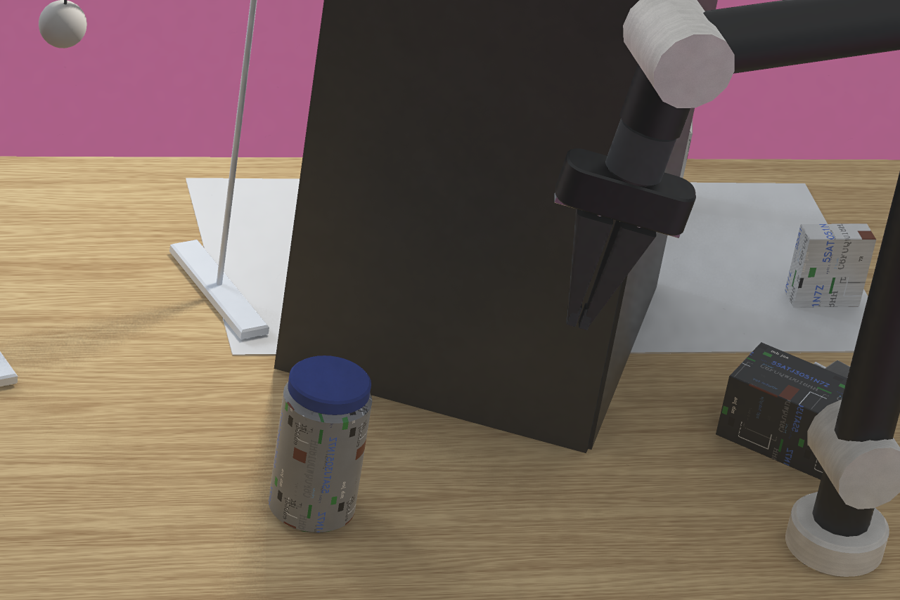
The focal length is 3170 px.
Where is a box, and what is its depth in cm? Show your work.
Pixel: (778, 406)
Edge pixels: (763, 455), (803, 359)
Apparent size = √((803 - 763)² + (455 - 359)²) = 104 px
Actual size ≈ 9.9 cm
Distance from the camera = focal length · actual size / apparent size = 3170 · 9.9 / 104 = 301.8 cm
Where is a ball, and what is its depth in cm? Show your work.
Pixel: (62, 24)
Edge pixels: (41, 34), (84, 13)
Apparent size = √((84 - 41)² + (34 - 13)²) = 48 px
Actual size ≈ 4.2 cm
Distance from the camera = focal length · actual size / apparent size = 3170 · 4.2 / 48 = 277.4 cm
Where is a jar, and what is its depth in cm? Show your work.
Pixel: (320, 444)
Edge pixels: (306, 532), (334, 356)
Apparent size = √((334 - 306)² + (532 - 356)²) = 178 px
Actual size ≈ 15.9 cm
Distance from the camera = focal length · actual size / apparent size = 3170 · 15.9 / 178 = 283.2 cm
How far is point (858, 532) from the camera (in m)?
2.854
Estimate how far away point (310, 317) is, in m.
2.963
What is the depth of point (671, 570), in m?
2.832
